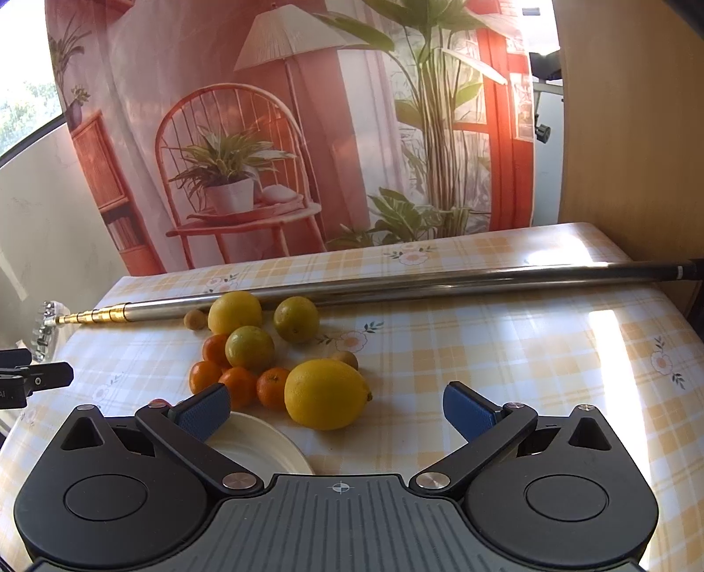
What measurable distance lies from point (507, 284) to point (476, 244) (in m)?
0.126

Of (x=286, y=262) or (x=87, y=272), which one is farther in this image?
(x=87, y=272)

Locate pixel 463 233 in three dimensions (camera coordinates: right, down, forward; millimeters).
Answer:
(284, -168, 695)

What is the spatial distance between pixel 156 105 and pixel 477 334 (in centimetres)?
83.6

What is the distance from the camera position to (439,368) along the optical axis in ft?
0.902

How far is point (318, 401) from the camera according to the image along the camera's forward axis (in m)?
0.224

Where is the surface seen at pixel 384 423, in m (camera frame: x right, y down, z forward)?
(0.037, 0.090, 0.245)

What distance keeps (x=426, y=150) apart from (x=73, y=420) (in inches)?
27.48

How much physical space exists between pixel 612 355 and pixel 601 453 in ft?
0.871

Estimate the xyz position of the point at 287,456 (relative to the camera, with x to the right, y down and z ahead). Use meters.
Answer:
(-0.037, 0.110, 0.225)

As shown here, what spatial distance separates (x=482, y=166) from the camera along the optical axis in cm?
59.3

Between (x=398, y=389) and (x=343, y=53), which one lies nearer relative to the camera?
(x=398, y=389)

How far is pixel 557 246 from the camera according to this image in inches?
14.95

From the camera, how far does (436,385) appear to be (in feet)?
0.857

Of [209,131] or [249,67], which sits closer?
[249,67]

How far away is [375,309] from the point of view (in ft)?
1.158

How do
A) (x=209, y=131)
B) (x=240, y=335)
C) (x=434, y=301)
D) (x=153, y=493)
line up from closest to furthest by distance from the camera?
(x=153, y=493), (x=240, y=335), (x=434, y=301), (x=209, y=131)

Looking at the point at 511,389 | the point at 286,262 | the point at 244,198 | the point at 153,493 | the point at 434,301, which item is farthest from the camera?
the point at 244,198

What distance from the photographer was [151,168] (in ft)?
2.362

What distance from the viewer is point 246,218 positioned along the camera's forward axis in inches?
31.09

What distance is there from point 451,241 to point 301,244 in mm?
454

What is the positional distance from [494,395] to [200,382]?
0.839ft

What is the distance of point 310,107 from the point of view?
1.937 ft
